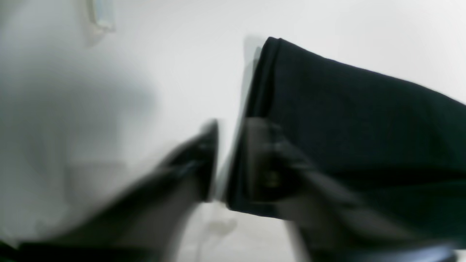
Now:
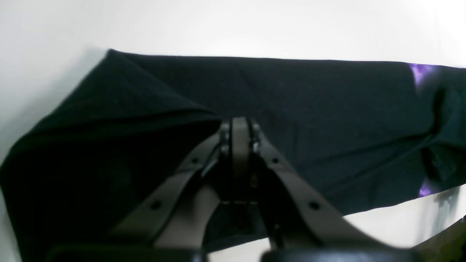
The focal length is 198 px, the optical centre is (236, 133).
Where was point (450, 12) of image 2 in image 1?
out of view
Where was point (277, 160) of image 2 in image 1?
on the gripper
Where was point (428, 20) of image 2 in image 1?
out of view
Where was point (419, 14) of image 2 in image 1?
out of view
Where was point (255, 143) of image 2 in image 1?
on the gripper
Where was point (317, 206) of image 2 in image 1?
on the gripper
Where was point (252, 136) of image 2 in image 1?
on the gripper
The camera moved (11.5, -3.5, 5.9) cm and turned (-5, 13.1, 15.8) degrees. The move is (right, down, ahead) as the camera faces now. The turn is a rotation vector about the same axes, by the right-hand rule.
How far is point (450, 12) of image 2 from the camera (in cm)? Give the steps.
In image 1: out of view, so can't triangulate
Estimated depth ≈ 25.9 cm
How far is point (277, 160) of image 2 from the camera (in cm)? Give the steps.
In image 1: it moves with the camera, so can't triangulate
Estimated depth ≈ 8.8 cm
